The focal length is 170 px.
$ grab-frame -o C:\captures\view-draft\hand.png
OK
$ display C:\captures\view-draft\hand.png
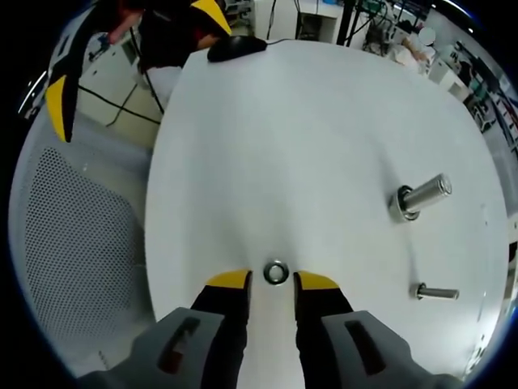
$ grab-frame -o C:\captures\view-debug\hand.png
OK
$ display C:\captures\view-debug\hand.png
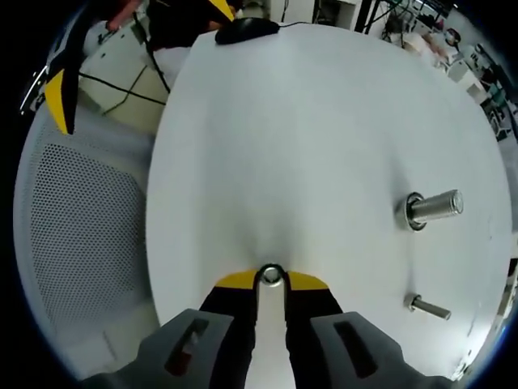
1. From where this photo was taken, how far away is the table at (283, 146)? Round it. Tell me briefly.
Its depth is about 14 cm.
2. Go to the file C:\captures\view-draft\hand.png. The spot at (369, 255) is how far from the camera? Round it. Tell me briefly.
The camera is 12 cm from the spot at (369, 255).
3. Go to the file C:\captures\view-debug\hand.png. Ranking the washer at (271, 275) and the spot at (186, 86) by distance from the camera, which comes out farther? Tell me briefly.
It would be the spot at (186, 86).
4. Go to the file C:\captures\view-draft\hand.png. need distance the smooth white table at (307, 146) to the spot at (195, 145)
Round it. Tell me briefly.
roughly 11 cm
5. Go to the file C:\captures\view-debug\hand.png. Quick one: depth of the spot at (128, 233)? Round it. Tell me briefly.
That's 13 cm.
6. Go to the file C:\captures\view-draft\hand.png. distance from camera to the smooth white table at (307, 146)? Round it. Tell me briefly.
16 cm.
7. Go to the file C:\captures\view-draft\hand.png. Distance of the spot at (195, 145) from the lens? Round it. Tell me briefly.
Its depth is about 16 cm.
